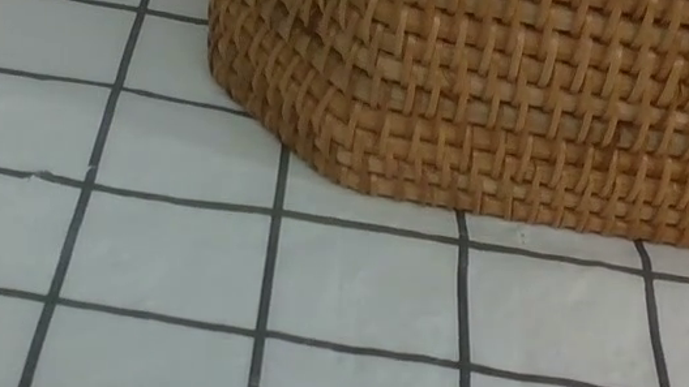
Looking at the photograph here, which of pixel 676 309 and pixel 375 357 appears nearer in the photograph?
pixel 375 357

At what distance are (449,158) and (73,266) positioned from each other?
0.10m

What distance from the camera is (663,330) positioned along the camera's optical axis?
0.30m

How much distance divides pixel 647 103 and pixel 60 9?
0.562 feet

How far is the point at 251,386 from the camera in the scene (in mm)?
257

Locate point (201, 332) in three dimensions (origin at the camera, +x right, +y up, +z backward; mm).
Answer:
(-33, -32, -266)

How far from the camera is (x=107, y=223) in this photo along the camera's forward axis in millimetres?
287

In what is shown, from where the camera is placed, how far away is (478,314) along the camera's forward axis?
0.942 feet

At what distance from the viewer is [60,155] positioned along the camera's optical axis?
30.2 cm

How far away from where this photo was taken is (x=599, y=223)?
0.31 metres

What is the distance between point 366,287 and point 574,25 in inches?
3.07

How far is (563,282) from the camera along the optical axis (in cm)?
30.2

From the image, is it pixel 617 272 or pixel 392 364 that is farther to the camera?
pixel 617 272

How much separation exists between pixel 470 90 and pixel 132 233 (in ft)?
0.29

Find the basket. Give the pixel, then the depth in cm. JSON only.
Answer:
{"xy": [653, 11], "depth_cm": 27.1}

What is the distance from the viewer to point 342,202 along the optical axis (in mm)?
308

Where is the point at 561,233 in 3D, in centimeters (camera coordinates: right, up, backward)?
(5.7, -1.1, -31.5)
